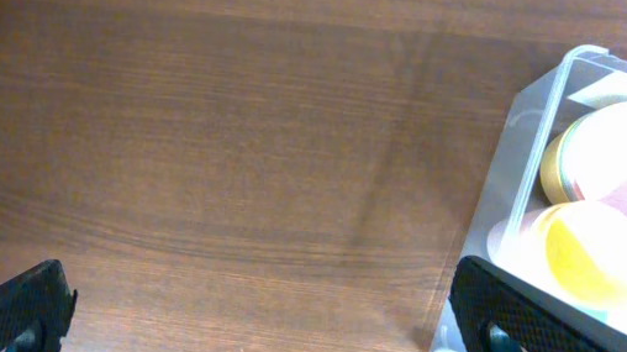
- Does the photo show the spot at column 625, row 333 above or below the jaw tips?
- The spot at column 625, row 333 appears below the jaw tips in the photo.
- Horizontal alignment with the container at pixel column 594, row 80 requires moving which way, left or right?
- I'm going with right.
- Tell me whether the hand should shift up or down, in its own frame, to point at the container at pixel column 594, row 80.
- It's down in the gripper's frame.
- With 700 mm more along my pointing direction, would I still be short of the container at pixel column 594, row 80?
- no
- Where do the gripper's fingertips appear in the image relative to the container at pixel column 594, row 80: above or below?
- The gripper's fingertips appear below the container at pixel column 594, row 80 in the image.
